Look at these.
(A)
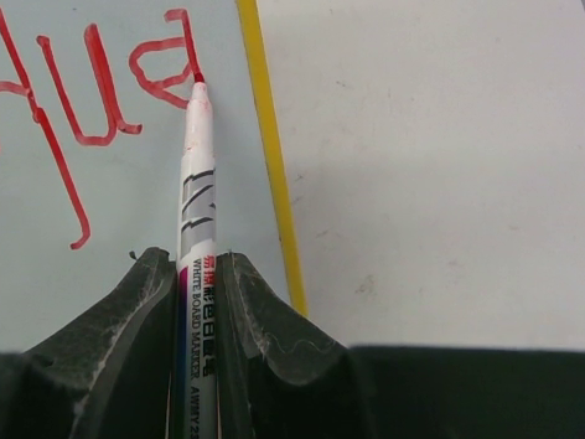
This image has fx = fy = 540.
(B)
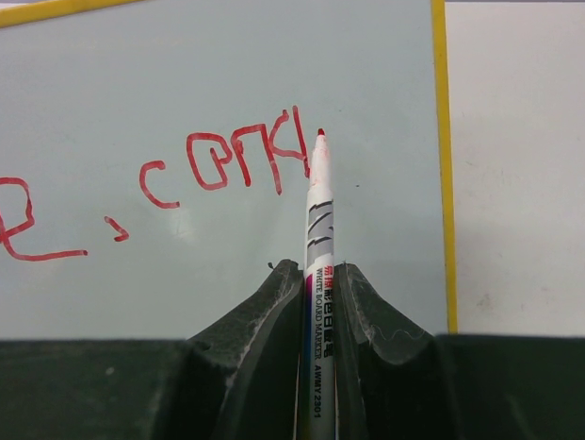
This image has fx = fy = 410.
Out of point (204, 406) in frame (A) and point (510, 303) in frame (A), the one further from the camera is point (510, 303) in frame (A).
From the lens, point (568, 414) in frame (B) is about 2.7 centimetres away.
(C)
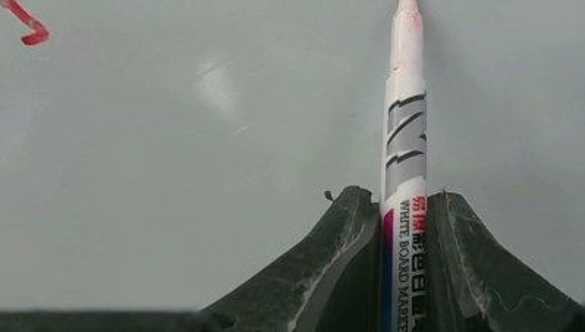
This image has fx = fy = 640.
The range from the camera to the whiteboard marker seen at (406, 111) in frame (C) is 13.8 centimetres.
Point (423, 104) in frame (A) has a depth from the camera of 37.1 centimetres.
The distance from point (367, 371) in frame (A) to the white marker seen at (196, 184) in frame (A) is 11.0 centimetres.
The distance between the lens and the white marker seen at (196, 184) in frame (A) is 13.8 centimetres.
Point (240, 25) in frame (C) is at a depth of 17.4 centimetres.
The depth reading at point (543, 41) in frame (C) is 17.0 centimetres.
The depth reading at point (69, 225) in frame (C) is 21.4 centimetres.
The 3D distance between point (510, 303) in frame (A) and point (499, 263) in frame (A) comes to 2.4 centimetres.
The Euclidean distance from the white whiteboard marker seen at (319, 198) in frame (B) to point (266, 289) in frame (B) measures 4.6 centimetres.
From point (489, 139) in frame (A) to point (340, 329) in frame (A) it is 16.0 centimetres.
